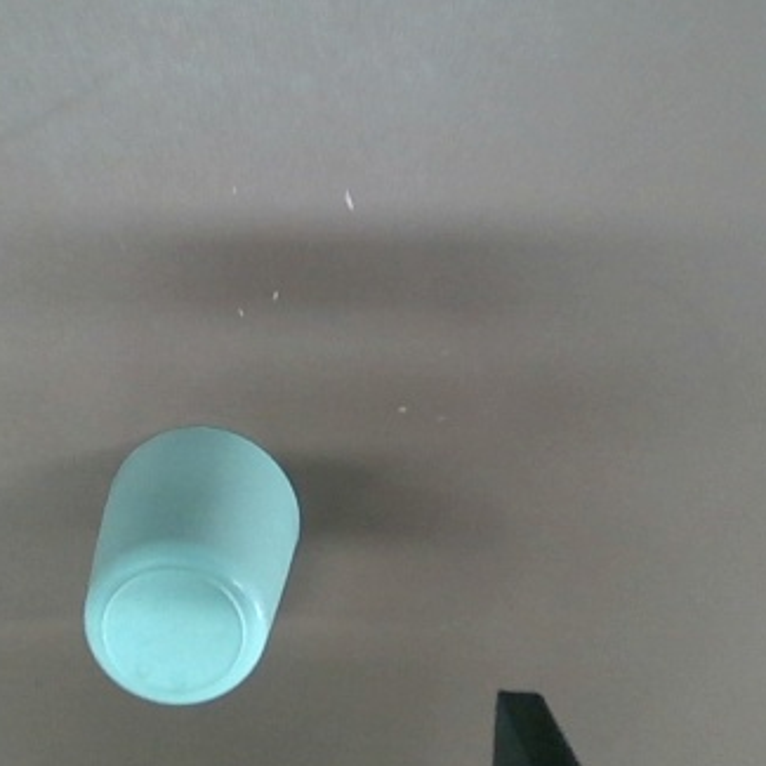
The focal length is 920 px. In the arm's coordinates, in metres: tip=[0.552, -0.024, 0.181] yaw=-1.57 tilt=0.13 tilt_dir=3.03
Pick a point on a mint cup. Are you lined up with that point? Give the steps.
Mint cup: at (199, 538)
Where the gripper would land: (269, 415)
Error right in the picture ≈ -0.020 m
Error up in the picture ≈ -0.018 m
Picture right, in the arm's axes = (cos(yaw), sin(yaw)) = (cos(-1.57), sin(-1.57)) = (0.001, -1.000)
Picture up, in the arm's axes = (-sin(yaw), cos(yaw)) = (1.000, 0.001)
Move = error right · picture right + error up · picture up = -0.020 · (0.001, -1.000) + (-0.018) · (1.000, 0.001) = (-0.018, 0.020) m
New position = tip + move = (0.552, -0.024) + (-0.018, 0.020) = (0.534, -0.004) m
Distance to move = √((-0.018)² + 0.020²) = 0.027 m
Lined up (within 0.02 m)? 0.027 ≥ 0.02, so no
